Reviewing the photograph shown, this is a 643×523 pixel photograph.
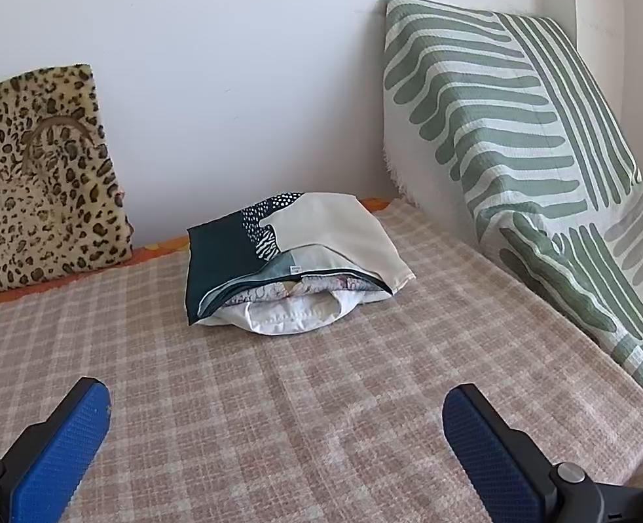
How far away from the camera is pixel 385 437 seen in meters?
0.320

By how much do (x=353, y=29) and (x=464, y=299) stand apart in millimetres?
555

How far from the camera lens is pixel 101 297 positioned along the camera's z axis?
0.519 m

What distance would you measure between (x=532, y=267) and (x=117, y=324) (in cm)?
57.1

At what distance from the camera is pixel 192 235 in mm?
565

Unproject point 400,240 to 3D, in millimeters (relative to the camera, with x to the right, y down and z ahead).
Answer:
(124, -33, 628)

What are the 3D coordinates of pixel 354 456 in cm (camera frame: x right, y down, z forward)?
(3.0, 15.9, 30.5)

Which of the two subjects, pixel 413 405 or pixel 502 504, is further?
pixel 413 405

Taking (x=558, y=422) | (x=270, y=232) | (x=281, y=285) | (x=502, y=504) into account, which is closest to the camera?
(x=502, y=504)

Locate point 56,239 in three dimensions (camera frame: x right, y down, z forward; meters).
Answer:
(-0.438, -0.039, 0.569)

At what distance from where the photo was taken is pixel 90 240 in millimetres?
585

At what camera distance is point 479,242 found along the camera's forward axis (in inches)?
24.48

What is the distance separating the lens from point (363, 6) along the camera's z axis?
686mm

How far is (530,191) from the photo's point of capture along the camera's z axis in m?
0.627

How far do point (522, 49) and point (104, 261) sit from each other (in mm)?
939

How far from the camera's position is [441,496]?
26.5 cm

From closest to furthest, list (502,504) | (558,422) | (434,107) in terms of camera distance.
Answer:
(502,504) < (558,422) < (434,107)

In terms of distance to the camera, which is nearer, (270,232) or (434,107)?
(270,232)

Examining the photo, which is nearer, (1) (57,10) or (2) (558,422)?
(2) (558,422)

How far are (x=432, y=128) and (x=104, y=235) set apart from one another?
601mm

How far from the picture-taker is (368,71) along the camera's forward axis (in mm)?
749

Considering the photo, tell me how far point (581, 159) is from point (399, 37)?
0.446m

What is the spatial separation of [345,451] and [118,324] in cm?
32.7
